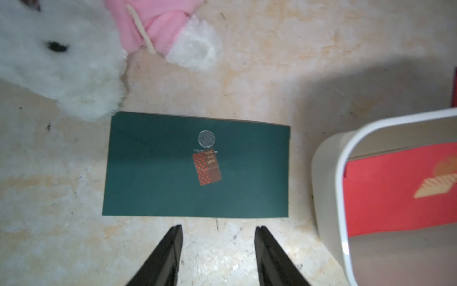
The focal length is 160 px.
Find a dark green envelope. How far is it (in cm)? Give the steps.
Position in the image: (160, 178)
Edges: (107, 163), (289, 167)
Span in the image = sqrt((289 - 107)**2 + (167 - 163)**2) = 182 px
True span ~ 22.1 cm
Distance = focal length * true span / span in the image = 160 * 22.1 / 182 = 19.4 cm
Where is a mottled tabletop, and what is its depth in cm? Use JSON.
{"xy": [74, 248], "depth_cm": 17.2}
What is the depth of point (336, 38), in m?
0.236
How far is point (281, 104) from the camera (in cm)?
21.5
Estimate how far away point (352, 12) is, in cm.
24.4
